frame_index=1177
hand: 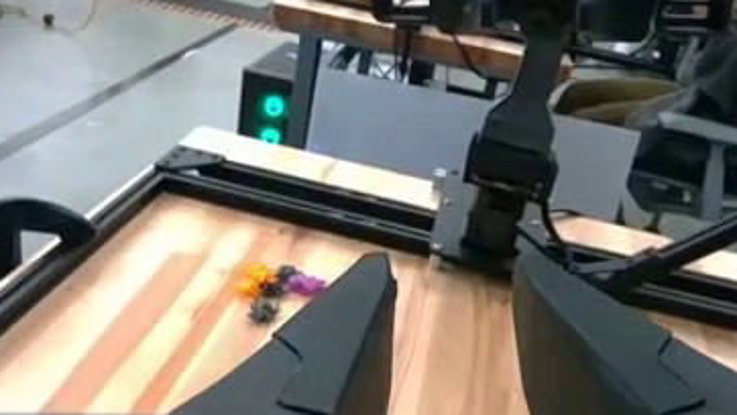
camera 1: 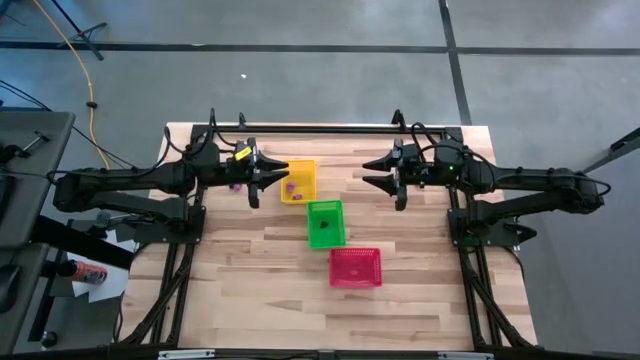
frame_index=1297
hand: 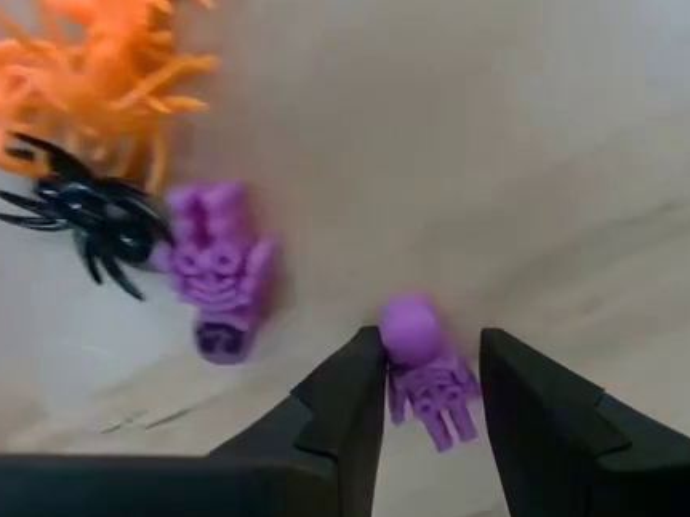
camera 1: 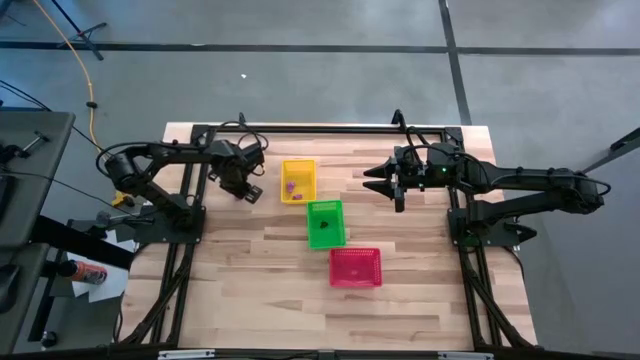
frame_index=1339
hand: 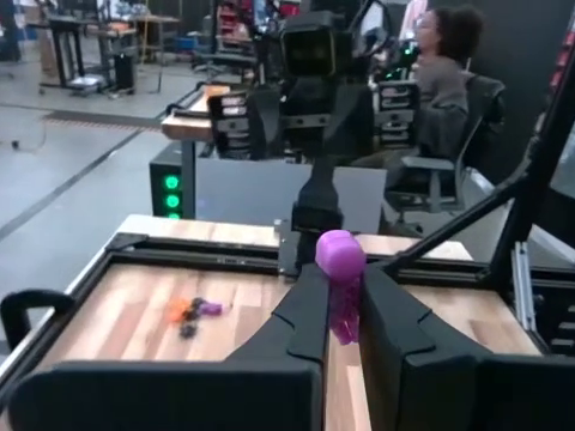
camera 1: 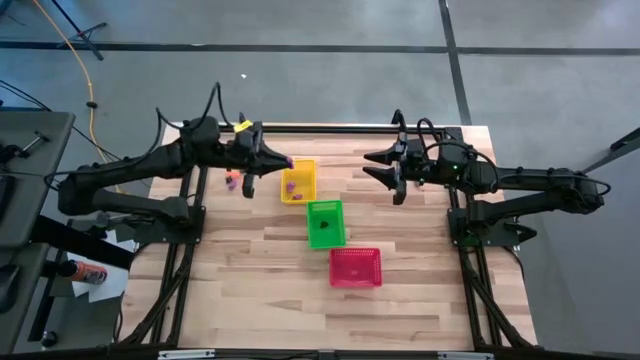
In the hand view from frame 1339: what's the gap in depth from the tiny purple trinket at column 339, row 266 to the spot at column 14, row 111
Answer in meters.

4.513

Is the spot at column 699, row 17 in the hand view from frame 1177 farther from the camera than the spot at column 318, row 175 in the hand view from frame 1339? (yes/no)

No

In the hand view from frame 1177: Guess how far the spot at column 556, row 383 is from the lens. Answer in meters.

0.085

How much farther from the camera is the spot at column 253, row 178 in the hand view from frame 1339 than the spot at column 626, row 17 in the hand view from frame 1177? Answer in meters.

1.326

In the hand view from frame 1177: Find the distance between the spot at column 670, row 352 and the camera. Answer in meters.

0.070

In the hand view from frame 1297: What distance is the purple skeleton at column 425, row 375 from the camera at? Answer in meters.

0.099

